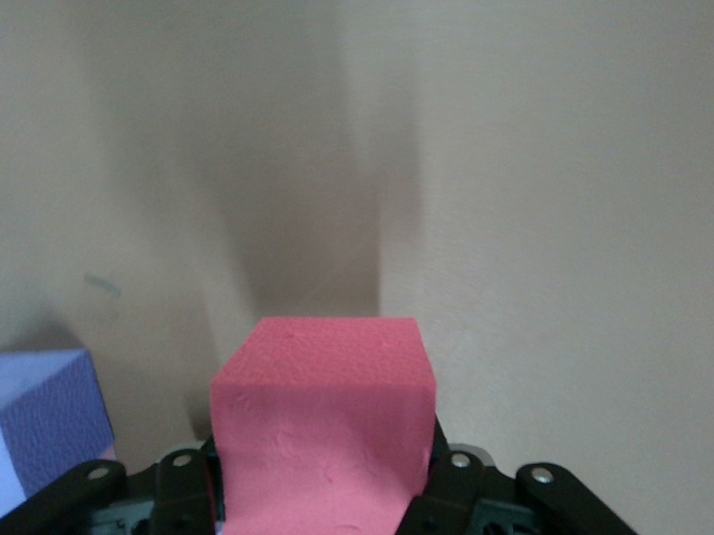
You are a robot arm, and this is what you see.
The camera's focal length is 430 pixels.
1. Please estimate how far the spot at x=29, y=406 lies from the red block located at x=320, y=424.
roughly 16.4 centimetres
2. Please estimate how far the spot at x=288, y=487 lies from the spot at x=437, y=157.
roughly 15.0 centimetres
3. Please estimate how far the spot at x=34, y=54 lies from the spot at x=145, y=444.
roughly 20.8 centimetres
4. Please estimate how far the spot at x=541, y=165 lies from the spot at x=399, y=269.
roughly 8.2 centimetres
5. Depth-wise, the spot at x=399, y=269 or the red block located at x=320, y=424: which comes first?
the red block located at x=320, y=424
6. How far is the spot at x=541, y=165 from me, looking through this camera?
roughly 19.9 centimetres
